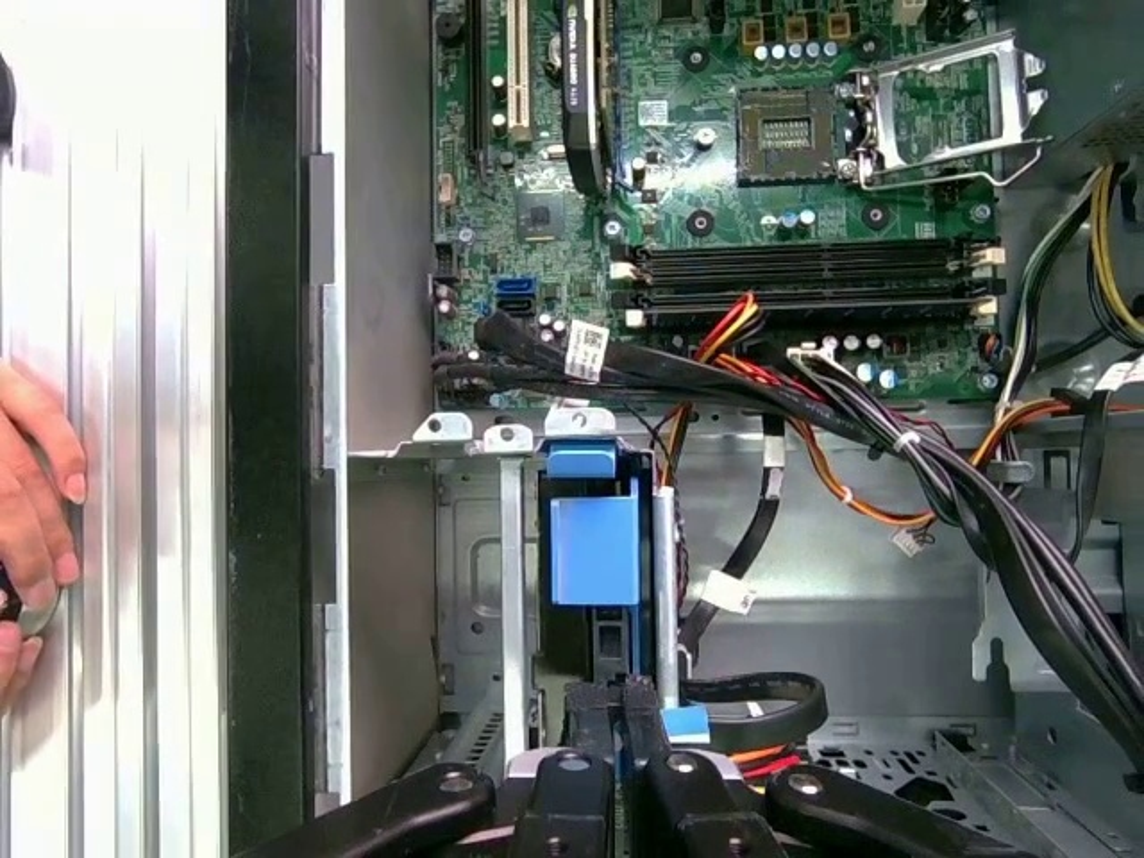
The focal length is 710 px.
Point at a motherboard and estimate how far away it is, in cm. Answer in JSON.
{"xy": [649, 159], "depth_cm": 31.3}
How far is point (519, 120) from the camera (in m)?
0.305
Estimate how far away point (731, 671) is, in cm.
31.9
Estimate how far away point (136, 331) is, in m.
0.353
